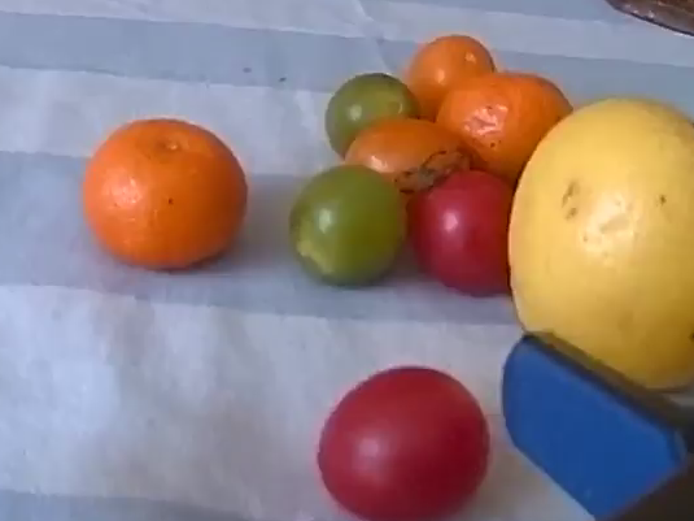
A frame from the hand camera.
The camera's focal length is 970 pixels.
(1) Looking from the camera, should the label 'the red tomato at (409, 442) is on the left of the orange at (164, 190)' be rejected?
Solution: Yes
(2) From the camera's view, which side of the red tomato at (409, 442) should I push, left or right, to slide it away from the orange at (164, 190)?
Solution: Left
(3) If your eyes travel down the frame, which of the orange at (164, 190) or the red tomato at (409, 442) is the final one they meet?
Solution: The red tomato
